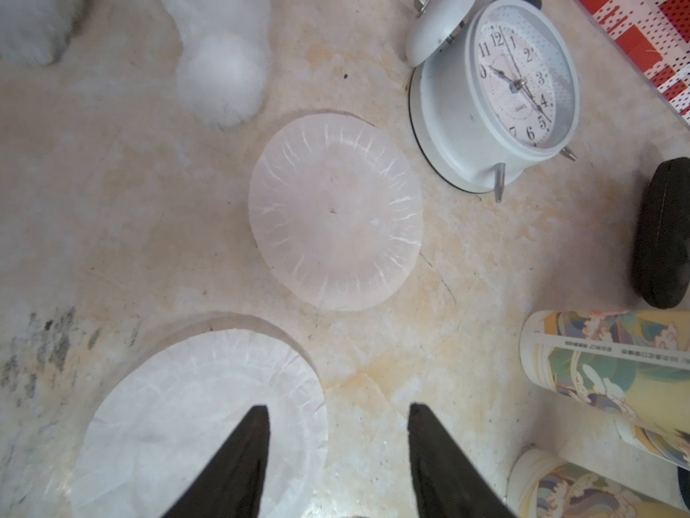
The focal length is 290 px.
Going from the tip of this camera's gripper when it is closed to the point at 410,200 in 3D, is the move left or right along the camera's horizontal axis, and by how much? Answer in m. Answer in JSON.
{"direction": "right", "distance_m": 0.049}

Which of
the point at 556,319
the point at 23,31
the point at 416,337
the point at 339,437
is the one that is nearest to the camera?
the point at 23,31

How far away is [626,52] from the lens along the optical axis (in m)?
0.40

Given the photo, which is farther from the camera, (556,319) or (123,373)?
(556,319)

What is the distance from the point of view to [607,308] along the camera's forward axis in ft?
0.97

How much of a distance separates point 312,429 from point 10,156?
0.20 metres

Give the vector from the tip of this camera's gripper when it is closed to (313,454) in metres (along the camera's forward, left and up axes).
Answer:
(0.074, 0.016, -0.057)

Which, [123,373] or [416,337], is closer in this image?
[123,373]

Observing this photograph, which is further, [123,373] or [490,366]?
[490,366]

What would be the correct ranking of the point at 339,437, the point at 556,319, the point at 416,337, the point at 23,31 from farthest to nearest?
1. the point at 556,319
2. the point at 416,337
3. the point at 339,437
4. the point at 23,31

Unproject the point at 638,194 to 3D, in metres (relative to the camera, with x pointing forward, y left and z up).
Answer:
(0.336, -0.330, 0.068)

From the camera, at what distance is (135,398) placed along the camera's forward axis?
135 mm

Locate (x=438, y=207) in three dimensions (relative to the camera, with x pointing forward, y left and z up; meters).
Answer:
(0.224, -0.071, 0.037)

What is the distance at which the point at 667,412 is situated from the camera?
0.16 metres

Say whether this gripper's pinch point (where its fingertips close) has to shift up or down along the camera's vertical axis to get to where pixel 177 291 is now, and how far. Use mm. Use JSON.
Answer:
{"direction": "up", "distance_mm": 34}

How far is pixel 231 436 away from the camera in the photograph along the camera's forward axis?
7.8cm

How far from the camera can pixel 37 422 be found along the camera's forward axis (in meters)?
0.13

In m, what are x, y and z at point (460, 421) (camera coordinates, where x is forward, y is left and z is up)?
(0.217, -0.084, -0.111)

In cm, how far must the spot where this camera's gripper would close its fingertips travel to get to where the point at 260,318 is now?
8.7

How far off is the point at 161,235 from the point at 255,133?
0.08 m

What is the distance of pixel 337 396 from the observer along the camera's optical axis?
0.18 m

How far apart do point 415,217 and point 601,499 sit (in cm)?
20.7

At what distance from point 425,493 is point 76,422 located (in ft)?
0.51

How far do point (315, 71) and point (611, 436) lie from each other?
39.7 cm

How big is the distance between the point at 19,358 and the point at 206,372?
7.8cm

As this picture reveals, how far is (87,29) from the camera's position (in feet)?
0.47

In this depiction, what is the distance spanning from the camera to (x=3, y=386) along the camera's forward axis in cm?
12.3
